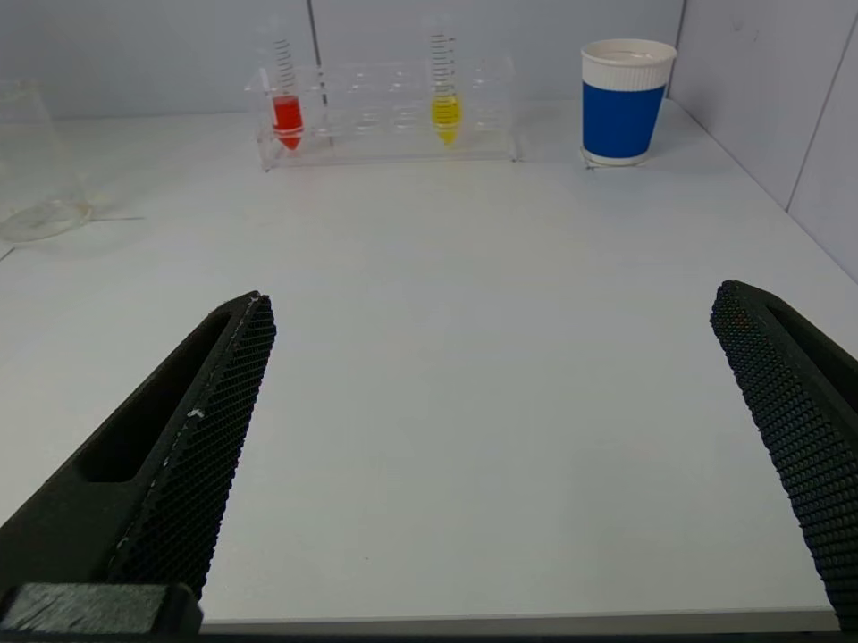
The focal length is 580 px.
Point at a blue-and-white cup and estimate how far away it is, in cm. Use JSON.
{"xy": [628, 63], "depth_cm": 45.6}
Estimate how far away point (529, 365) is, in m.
0.32
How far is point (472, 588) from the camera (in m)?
0.22
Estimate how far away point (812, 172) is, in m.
0.41
